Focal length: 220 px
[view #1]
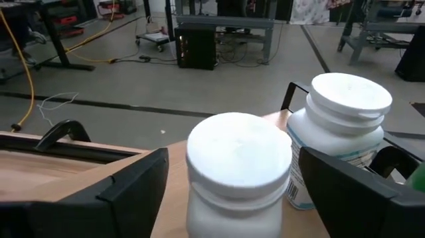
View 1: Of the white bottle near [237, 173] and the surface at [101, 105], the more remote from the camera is the surface at [101, 105].
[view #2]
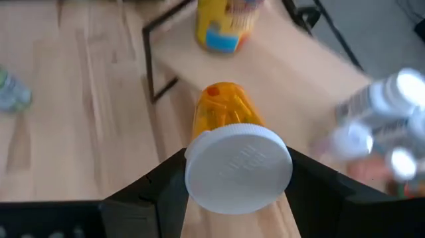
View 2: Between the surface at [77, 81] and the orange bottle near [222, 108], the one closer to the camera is the orange bottle near [222, 108].
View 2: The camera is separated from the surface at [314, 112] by twenty-nine centimetres.
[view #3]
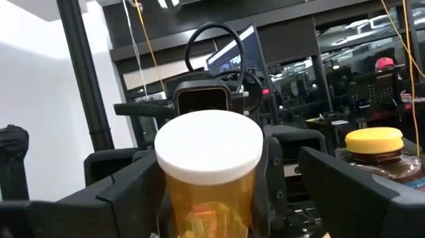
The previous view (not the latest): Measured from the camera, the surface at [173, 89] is forty-two centimetres away.
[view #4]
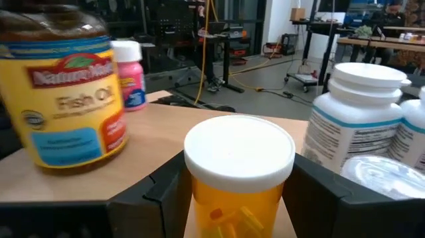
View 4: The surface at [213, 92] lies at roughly three hundred fourteen centimetres from the camera.
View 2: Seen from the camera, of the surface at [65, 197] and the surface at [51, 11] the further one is the surface at [51, 11].
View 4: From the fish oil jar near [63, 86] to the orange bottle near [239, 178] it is twelve centimetres.
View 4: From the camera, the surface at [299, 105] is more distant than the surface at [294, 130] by two hundred fifty-five centimetres.
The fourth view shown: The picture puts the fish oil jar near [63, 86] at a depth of thirteen centimetres.
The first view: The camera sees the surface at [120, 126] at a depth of one hundred seventy-three centimetres.
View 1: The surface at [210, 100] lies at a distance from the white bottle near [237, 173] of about two hundred one centimetres.
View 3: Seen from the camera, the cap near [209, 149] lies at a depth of eight centimetres.
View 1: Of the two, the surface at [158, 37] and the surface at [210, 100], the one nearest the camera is the surface at [210, 100].
